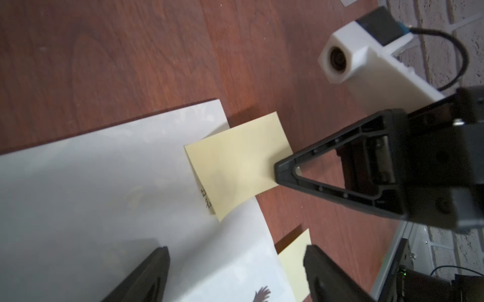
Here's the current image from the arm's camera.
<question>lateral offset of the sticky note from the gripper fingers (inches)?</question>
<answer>left: 0.1 inches</answer>
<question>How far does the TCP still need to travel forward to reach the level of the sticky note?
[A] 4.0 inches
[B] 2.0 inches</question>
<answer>B</answer>
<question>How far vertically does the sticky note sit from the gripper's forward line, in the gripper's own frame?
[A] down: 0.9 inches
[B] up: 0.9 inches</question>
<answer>B</answer>
